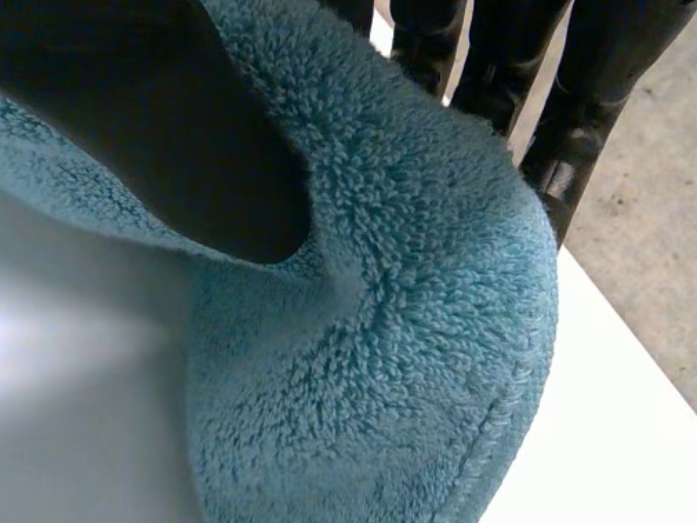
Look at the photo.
The depth of the point at (x=683, y=109) is 55.7 cm.
Measured from the camera, the point at (x=652, y=100) sits behind the point at (x=642, y=424) by 8.6 cm.
The estimated distance from the point at (x=696, y=166) to the point at (x=692, y=129) is 3.8 cm.
The point at (x=692, y=129) is at a depth of 55.5 cm.
The point at (x=690, y=97) has a depth from the camera of 55.2 cm.
The range from the camera to the point at (x=646, y=177) is 58.4 cm.
In camera coordinates, the point at (x=696, y=166) has a depth of 55.7 cm.
Between the point at (x=652, y=100) and the point at (x=690, y=97), the distance is 3.5 cm.
